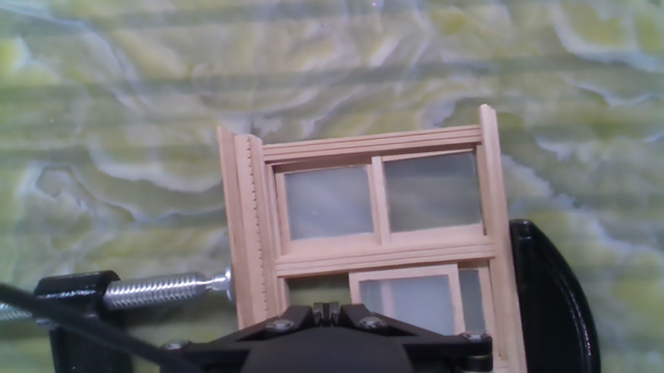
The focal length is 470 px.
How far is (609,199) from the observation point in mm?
260

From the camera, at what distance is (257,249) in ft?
0.825

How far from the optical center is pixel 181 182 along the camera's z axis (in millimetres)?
275

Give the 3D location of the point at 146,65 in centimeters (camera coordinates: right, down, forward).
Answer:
(-11.1, -6.9, 27.7)

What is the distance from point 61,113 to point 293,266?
0.545 ft

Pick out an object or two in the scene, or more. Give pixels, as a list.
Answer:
- window (379, 244)

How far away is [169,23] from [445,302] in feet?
0.736

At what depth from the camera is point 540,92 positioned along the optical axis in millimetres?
262

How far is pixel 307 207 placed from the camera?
267mm

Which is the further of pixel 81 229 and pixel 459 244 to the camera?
pixel 81 229

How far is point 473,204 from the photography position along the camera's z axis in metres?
0.255

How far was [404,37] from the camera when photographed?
0.267 m

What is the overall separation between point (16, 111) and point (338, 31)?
19.9 centimetres

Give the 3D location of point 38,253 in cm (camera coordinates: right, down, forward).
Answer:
(-17.6, 4.2, 28.0)

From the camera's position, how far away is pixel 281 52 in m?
0.272

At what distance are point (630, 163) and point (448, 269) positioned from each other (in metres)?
0.118

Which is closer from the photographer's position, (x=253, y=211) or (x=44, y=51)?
(x=253, y=211)
